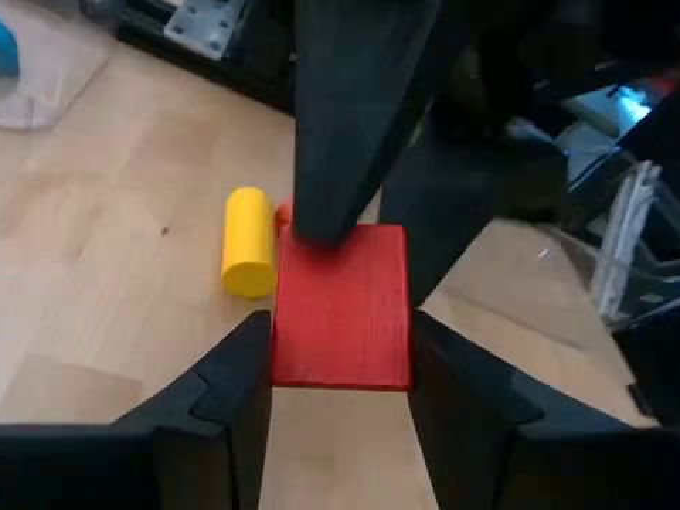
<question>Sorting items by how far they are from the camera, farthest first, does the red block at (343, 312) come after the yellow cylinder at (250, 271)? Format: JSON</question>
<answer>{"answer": "yes"}</answer>
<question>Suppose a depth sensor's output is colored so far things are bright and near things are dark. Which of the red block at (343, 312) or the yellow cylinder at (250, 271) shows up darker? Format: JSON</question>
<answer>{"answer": "the red block"}</answer>
